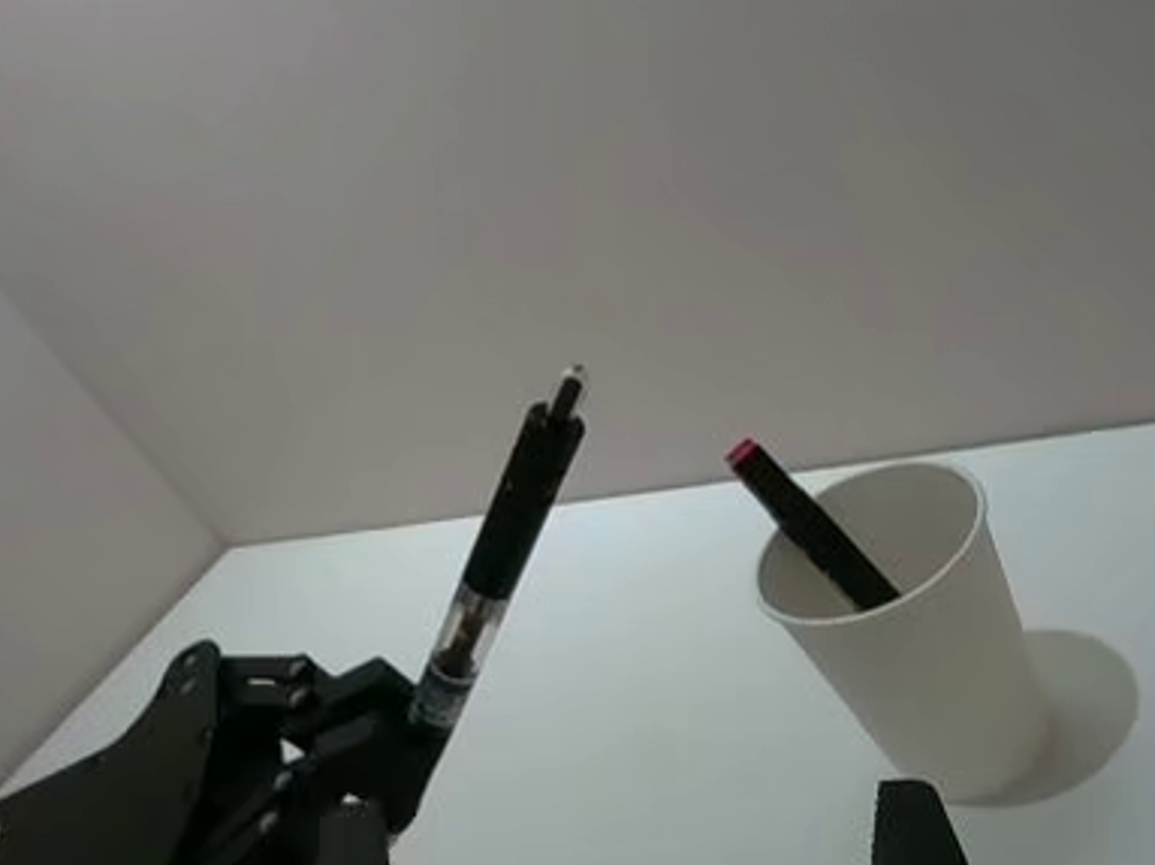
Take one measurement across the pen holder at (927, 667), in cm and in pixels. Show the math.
True size: about 12.7 cm
Opposite edges: (823, 490), (1039, 750)
Size in pixels = sqrt((1039 - 823)^2 + (750 - 490)^2) = 338 px
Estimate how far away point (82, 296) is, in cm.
93.4
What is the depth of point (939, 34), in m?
0.499
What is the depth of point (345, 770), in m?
0.267
